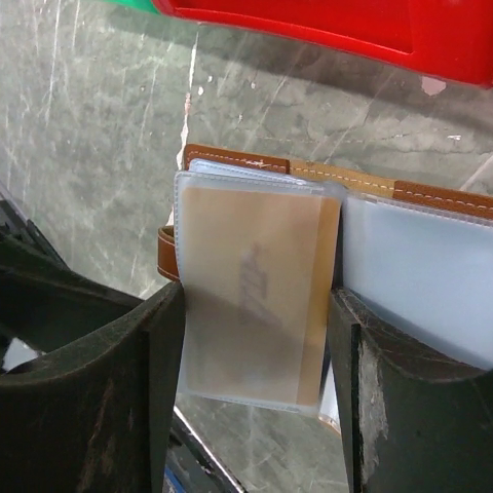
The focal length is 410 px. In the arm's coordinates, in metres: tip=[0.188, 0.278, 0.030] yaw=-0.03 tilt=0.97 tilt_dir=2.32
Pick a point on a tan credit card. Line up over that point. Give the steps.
Tan credit card: at (252, 299)
Where the gripper would land: (267, 289)
Error right in the picture ≈ -0.002 m
Error up in the picture ≈ -0.003 m
Picture right, in the arm's axes = (cos(yaw), sin(yaw)) = (cos(-0.03), sin(-0.03)) = (1.000, -0.030)
Picture up, in the arm's axes = (-sin(yaw), cos(yaw)) = (0.030, 1.000)
Move = error right * picture right + error up * picture up = -0.002 * (1.000, -0.030) + (-0.003) * (0.030, 1.000) = (-0.002, -0.003) m
Target = tip + move = (0.188, 0.278) + (-0.002, -0.003) = (0.186, 0.275) m
Length of the move = sqrt((-0.002)^2 + (-0.003)^2) = 0.004 m
Lined up already (within 0.02 m)? 0.004 < 0.02, so yes
